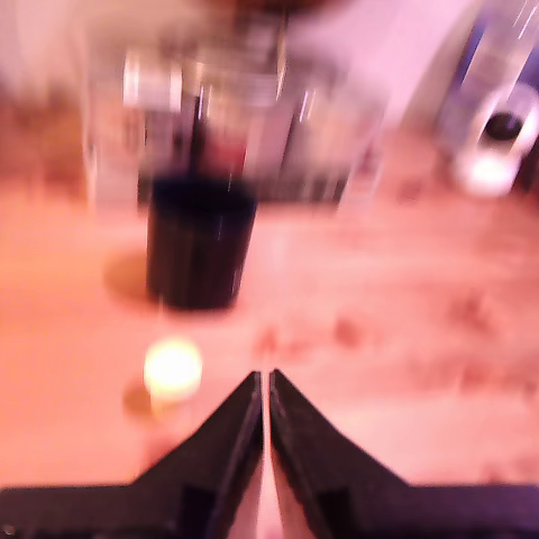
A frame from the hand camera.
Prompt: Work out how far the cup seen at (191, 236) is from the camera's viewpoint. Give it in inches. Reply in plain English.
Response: The z-distance from the camera to the cup seen at (191, 236) is 14 inches.

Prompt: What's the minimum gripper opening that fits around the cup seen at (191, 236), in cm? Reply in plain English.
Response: The span of the cup seen at (191, 236) from edge to edge is 7 centimeters.

